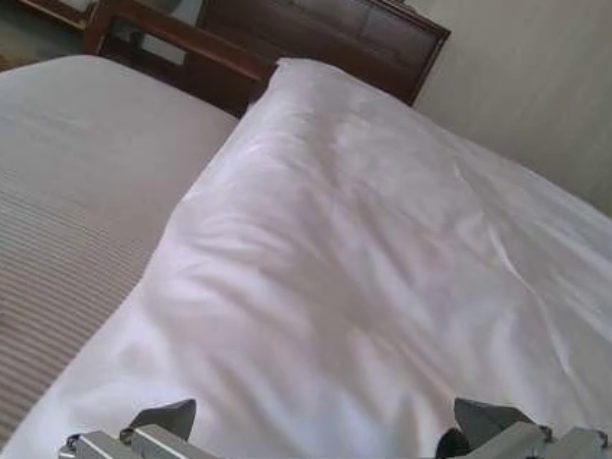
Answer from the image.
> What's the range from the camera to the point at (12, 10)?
3074 millimetres
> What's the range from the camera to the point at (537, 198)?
1107 millimetres
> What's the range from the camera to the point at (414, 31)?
2838 millimetres
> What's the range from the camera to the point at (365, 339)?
359 millimetres
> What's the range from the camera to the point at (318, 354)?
313 millimetres
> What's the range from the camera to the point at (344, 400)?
286 millimetres
